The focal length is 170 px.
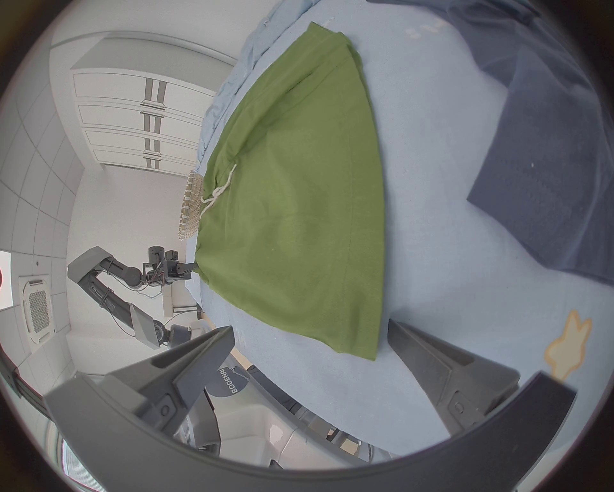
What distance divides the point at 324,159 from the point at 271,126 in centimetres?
13.1

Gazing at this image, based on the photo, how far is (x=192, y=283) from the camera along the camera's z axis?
2.312ft

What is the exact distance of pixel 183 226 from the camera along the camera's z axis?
1.538 feet

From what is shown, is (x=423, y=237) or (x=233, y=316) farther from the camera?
(x=233, y=316)

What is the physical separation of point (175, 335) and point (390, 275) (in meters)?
0.57

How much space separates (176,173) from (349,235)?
2816mm

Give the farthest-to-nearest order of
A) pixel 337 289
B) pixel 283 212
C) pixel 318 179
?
1. pixel 283 212
2. pixel 318 179
3. pixel 337 289

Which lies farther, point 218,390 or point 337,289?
point 218,390

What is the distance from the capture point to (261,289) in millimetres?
153

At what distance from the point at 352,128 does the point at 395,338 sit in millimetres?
142

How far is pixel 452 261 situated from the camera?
0.207ft

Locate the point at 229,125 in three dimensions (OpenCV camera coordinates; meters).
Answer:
(-0.200, -0.315, 0.347)

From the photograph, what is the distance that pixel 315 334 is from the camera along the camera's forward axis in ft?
0.35

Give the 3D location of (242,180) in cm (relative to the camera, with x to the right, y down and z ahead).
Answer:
(-10.2, -10.5, 24.4)

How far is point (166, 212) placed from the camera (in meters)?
2.10

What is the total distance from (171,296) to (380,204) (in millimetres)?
3631

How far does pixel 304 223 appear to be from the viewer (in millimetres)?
130

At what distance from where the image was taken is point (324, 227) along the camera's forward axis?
0.12m

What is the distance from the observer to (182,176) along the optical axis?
6.630 ft

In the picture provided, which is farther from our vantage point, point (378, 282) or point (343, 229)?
point (343, 229)

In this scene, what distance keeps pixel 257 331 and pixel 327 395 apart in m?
0.12

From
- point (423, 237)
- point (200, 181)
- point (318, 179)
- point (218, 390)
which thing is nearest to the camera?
point (423, 237)

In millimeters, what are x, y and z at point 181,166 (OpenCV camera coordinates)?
(-1665, -1075, 1763)
